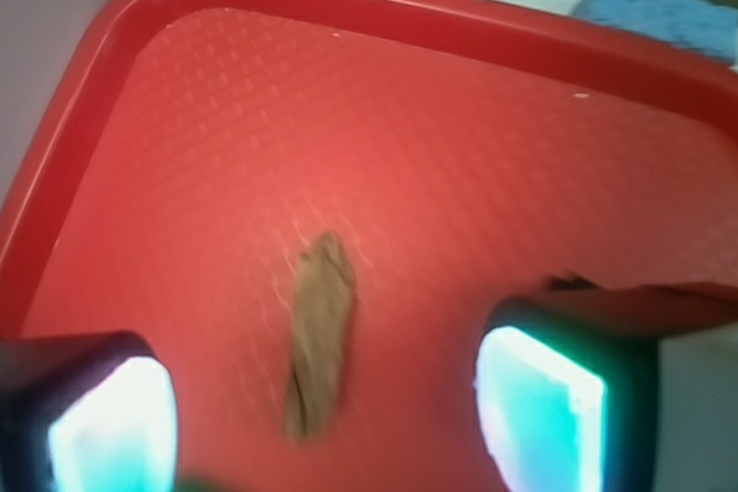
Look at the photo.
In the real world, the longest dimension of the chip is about 7 centimetres.
